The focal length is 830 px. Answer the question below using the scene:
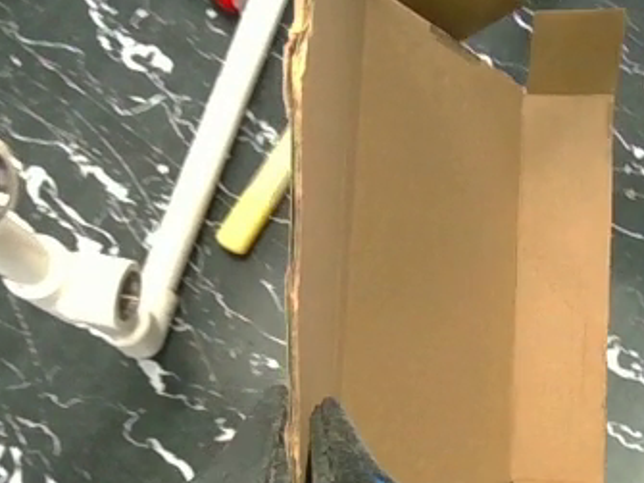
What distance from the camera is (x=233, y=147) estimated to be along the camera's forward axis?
630 mm

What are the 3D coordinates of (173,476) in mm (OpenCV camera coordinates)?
(-100, 158, 549)

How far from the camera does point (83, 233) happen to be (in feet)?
2.04

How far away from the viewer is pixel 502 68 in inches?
24.59

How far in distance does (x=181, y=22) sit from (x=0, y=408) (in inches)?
12.93

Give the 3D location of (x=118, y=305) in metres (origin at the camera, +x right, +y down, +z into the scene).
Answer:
(-0.107, 0.034, 0.435)

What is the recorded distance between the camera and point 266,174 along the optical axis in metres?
0.60

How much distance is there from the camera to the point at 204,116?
0.62 meters

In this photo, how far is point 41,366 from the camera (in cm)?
58.8

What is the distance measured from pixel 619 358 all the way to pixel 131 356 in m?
0.33

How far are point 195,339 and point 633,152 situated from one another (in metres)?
0.33

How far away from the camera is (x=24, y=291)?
0.42m

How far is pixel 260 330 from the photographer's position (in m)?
0.58

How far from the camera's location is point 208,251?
0.60 metres

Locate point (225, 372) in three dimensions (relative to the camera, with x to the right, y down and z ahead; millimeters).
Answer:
(-66, 91, 569)
